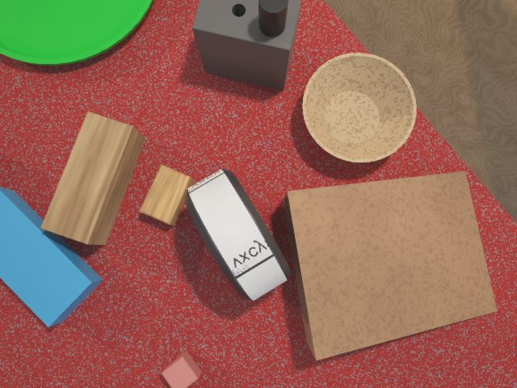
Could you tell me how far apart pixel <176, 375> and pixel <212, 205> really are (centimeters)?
13.1 cm
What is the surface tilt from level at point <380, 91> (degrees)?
51°
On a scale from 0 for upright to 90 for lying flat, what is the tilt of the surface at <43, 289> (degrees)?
90°
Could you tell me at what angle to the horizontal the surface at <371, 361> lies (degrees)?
0°
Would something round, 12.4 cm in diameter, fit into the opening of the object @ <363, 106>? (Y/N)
N
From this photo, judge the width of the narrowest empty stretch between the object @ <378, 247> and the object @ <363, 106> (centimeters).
1.4 cm
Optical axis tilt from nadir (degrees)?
7°
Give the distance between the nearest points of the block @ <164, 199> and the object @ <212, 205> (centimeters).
1.3 cm
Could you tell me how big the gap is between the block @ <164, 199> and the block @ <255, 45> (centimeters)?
8.4 cm
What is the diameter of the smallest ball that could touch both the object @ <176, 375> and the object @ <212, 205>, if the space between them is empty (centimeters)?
6.2 cm
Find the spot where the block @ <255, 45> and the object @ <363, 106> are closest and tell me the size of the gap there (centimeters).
1.7 cm
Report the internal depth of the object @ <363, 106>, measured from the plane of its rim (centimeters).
2.4 cm
